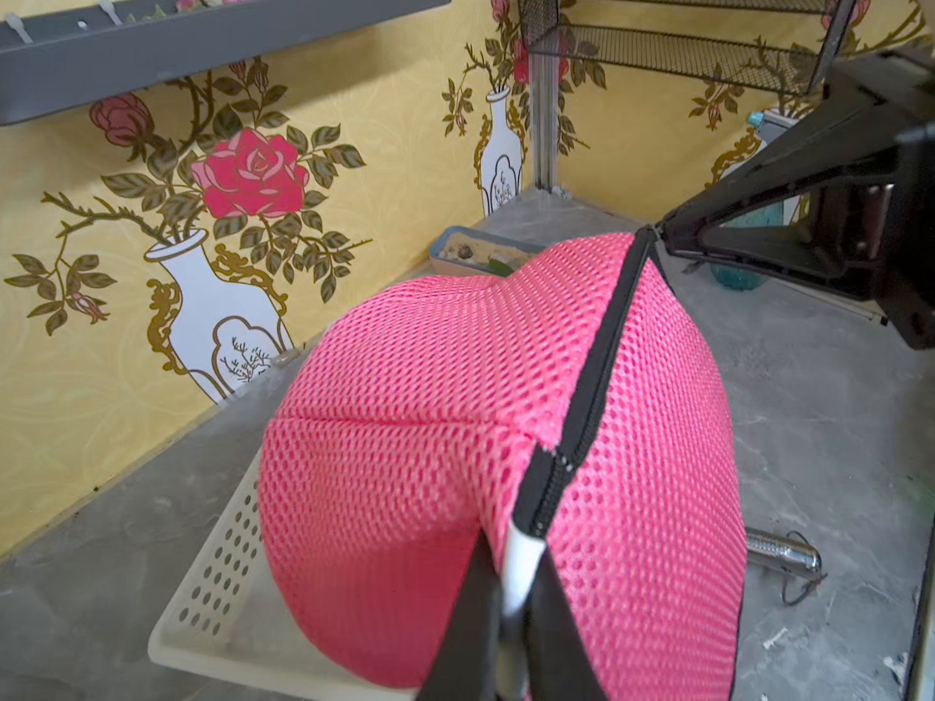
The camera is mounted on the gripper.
- Determine the lateral and vertical displacement of the end effector required to align it with the white basket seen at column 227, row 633 in the gripper's frame. Reply in plain English.
- Translate 250mm left and 332mm down.
- Determine the lateral and vertical displacement of the end effector required to align it with the laundry bag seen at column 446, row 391 in the gripper's frame. Reply in plain English.
- Translate 16mm left and 15mm up.
- How much more must the gripper move forward for its fingers to be level with the laundry bag? Reply in plain English.
- 34mm.
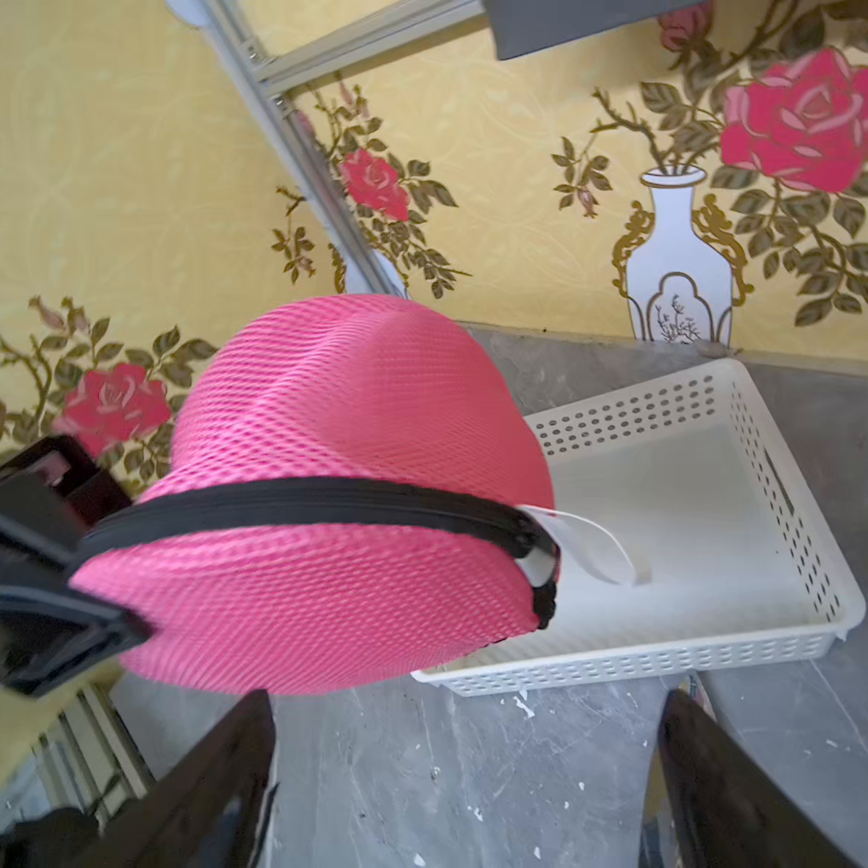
- How much more must the gripper move forward for its fingers to be level with the bag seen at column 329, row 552? Reply in plain English.
- 48mm.
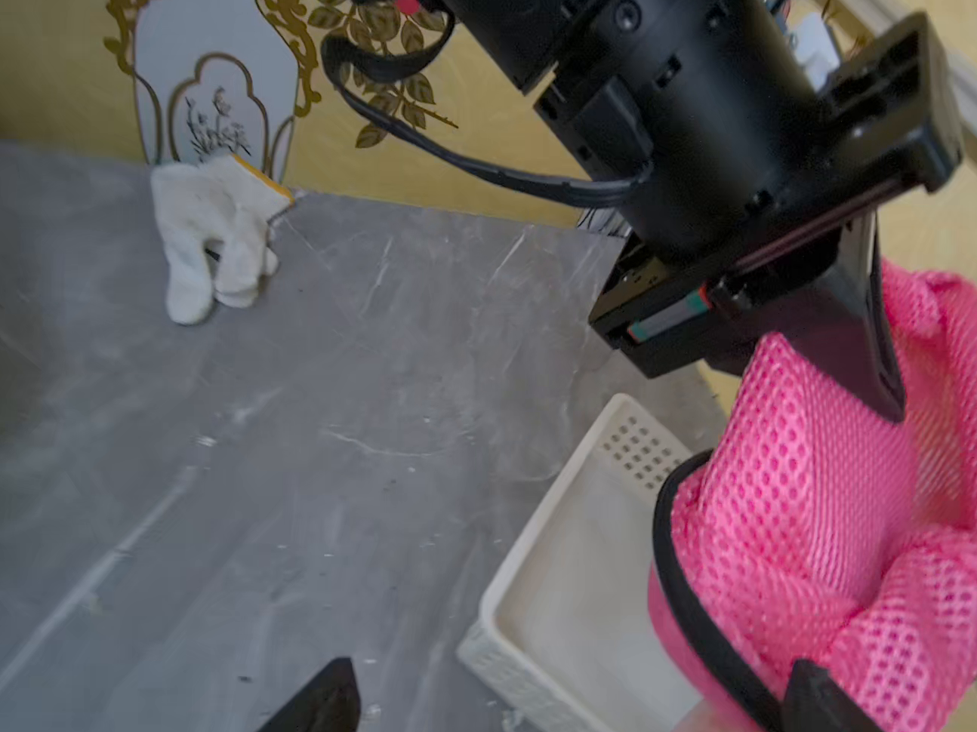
- How much more must the gripper move forward for its fingers to be level with the white basket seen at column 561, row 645? Reply in plain English.
- 227mm.
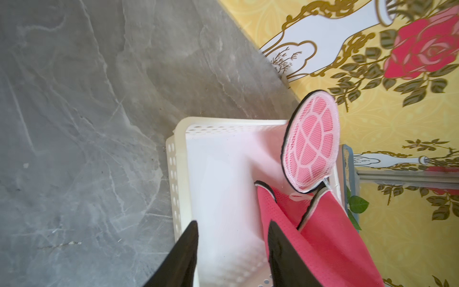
- How much more must the gripper move forward for its fingers to be level with the basket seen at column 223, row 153? Reply in plain English.
- 166mm.
